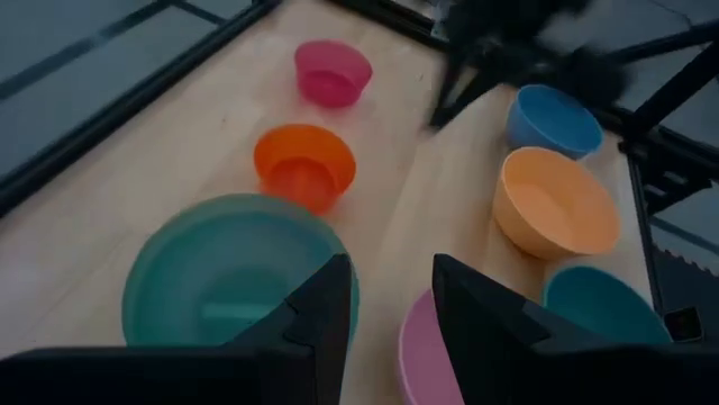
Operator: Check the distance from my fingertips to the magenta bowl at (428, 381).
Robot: Roughly 29.5 centimetres.
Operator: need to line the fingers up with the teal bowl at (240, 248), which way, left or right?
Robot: Going by the photo, left.
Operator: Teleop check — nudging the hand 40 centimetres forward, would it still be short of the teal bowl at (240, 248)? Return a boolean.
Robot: false
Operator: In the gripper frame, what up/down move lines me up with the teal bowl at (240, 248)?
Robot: It's 9.3 centimetres down in the gripper's frame.
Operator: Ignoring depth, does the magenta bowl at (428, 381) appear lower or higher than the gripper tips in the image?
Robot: The magenta bowl at (428, 381) is lower in the image.
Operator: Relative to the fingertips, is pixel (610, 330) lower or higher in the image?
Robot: Pixel (610, 330) is lower in the image.
